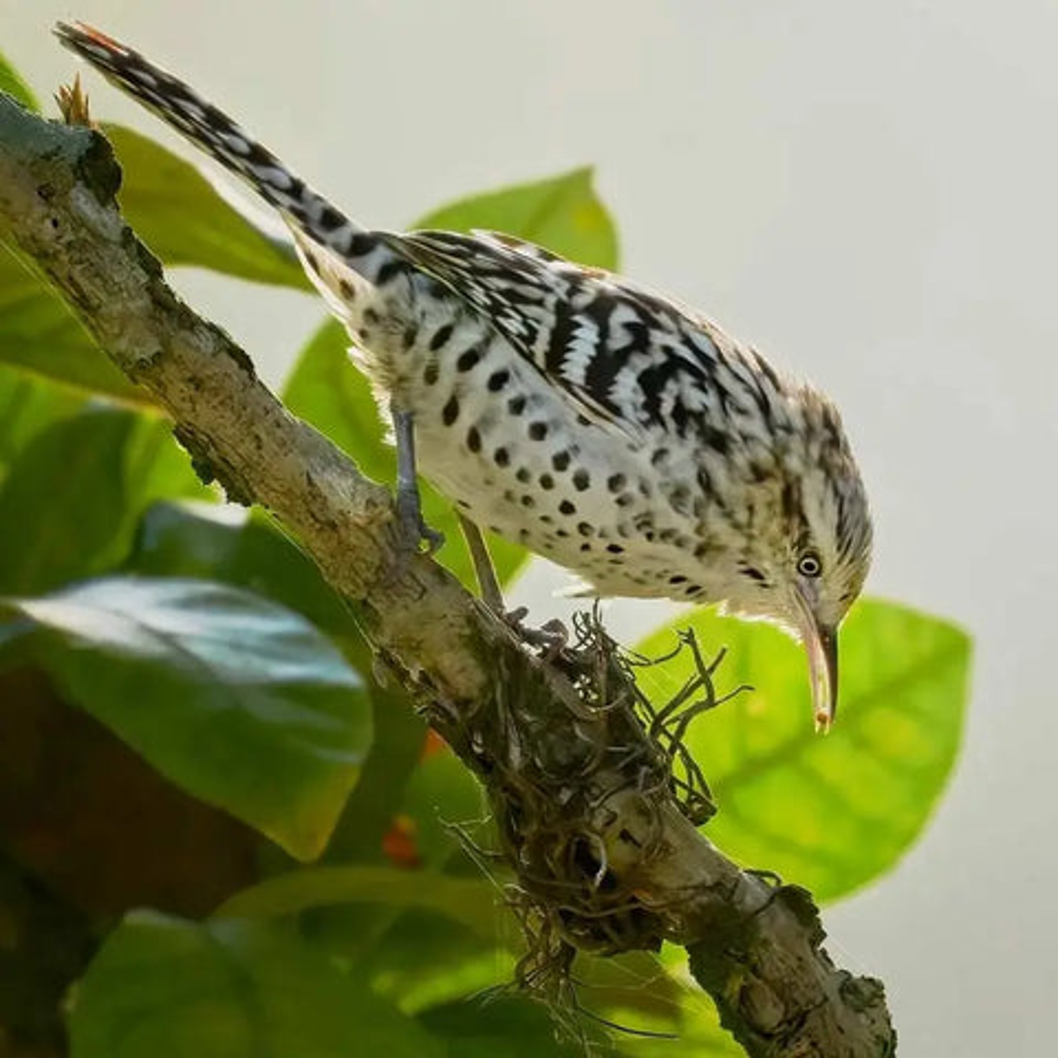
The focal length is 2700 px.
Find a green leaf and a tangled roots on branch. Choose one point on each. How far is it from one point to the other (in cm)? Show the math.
Green leaf: at (832, 772), depth ~ 54.7 cm
Tangled roots on branch: at (587, 796), depth ~ 43.8 cm
Difference across the image ~ 5.2 cm
Depth difference = 54.7 - 43.8 = 10.9 cm
Total distance = sqrt(difference across the image**2 + depth difference**2) = sqrt(5.2**2 + 10.9**2) = 12.1 cm
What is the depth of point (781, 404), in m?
0.487
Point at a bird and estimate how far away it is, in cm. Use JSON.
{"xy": [571, 406], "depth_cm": 46.4}
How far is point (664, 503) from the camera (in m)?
0.465
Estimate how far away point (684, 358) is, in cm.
47.8
